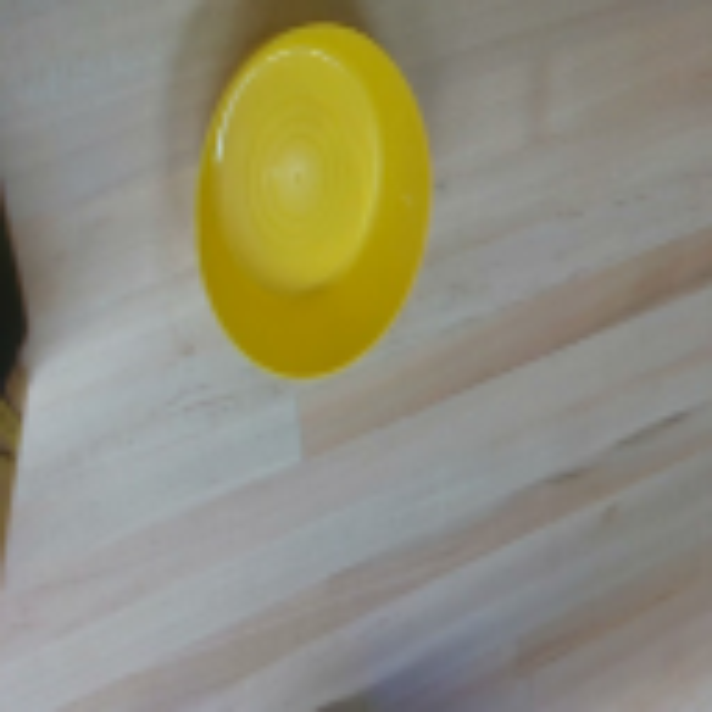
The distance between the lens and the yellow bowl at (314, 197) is 34.9cm.
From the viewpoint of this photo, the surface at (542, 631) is 54.1cm away.
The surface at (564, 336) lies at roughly 44.9cm from the camera.
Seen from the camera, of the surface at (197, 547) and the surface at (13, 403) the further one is the surface at (197, 547).
